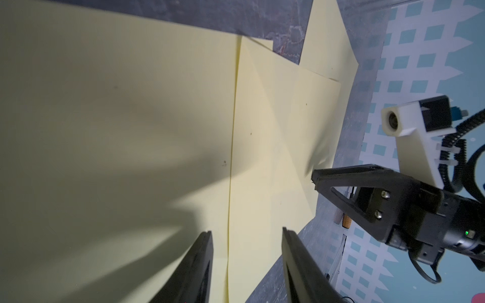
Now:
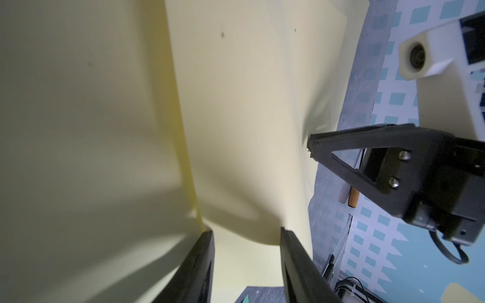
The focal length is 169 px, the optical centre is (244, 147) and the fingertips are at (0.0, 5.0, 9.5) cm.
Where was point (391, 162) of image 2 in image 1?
[376, 199]
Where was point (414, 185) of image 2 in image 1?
[392, 217]
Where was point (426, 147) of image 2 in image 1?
[400, 189]
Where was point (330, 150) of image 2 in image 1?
[330, 185]
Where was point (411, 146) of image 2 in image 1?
[390, 188]
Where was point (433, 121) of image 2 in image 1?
[406, 169]
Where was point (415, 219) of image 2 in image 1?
[391, 241]
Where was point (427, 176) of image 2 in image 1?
[401, 211]
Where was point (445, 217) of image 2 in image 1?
[413, 242]
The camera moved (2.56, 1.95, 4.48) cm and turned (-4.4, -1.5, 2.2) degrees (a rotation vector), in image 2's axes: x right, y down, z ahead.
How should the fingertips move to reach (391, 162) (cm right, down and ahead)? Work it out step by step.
Same point in image 1: (376, 199)
Lens distortion: small, but non-square pixels can throw off triangulation
Depth by eye ~ 13.3 cm
Right of the camera = (x - centre x) * depth / focal length = (391 - 244) * 13.3 / 169 = 11.6 cm
Down from the camera = (y - centre y) * depth / focal length = (162 - 147) * 13.3 / 169 = 1.2 cm
From the fingertips = (right, down, depth) - fingertips = (11.6, 1.2, 13.3) - (0.0, 5.0, 9.5) = (11.6, -3.8, 3.8) cm
Between the fingers? no
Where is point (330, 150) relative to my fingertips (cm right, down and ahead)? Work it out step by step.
Same point in image 1: (330, 185)
Lens distortion: small, but non-square pixels can throw off triangulation
Depth by eye ~ 14.5 cm
Right of the camera = (x - centre x) * depth / focal length = (330 - 244) * 14.5 / 169 = 7.4 cm
Down from the camera = (y - centre y) * depth / focal length = (150 - 147) * 14.5 / 169 = 0.3 cm
From the fingertips = (right, down, depth) - fingertips = (7.4, 0.3, 14.5) - (0.0, 5.0, 9.5) = (7.4, -4.7, 5.0) cm
Between the fingers? no
